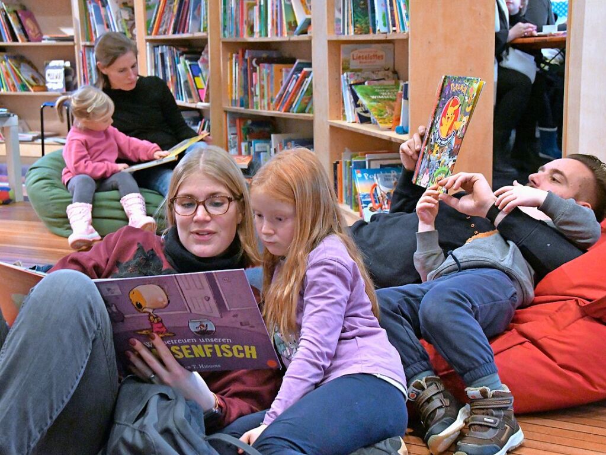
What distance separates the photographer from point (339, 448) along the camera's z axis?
1.36 m

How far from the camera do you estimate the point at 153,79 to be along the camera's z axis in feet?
14.1

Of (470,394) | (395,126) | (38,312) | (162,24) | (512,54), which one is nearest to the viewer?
(38,312)

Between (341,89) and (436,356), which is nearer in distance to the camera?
(436,356)

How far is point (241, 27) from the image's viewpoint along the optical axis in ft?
14.8

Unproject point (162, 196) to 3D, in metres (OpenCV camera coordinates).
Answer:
(-0.73, -0.16, 3.93)

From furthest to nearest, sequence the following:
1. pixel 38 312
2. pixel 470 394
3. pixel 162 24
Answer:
pixel 162 24 → pixel 470 394 → pixel 38 312

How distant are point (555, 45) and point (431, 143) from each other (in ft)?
5.55

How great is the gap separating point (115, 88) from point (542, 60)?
2.41 m

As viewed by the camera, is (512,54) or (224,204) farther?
(512,54)

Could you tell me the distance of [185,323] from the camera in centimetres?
138

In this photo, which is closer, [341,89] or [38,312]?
[38,312]

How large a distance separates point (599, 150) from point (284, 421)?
5.69ft

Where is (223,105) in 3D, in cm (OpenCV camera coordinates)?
(-51, -78, 487)

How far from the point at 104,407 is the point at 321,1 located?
104 inches

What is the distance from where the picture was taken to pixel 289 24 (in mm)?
4082

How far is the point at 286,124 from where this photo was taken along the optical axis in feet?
15.8

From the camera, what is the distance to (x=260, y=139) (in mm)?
4766

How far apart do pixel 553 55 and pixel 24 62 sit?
4160 millimetres

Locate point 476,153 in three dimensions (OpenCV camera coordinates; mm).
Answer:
(657, -280, 2891)

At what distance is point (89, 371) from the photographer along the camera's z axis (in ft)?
4.43

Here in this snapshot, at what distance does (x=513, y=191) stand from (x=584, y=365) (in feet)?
1.52

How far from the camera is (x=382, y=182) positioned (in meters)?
3.39
